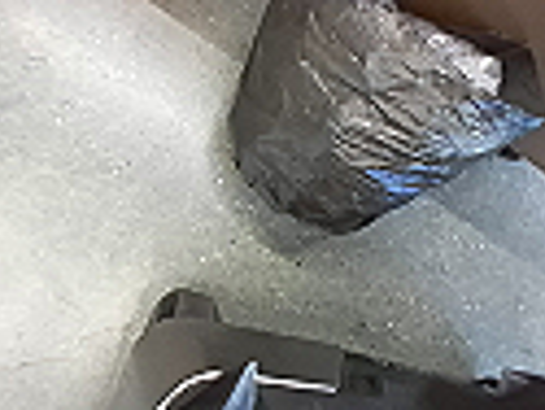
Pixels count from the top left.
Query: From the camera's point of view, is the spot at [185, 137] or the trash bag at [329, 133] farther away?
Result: The spot at [185, 137].
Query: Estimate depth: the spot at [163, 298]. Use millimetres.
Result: Around 527 mm.
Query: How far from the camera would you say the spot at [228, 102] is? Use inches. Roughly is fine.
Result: Around 25 in.
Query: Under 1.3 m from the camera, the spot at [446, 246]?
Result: Yes.
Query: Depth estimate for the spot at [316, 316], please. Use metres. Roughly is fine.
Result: Around 0.64 m.
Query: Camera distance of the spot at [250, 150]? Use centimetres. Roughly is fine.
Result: Around 50 cm.
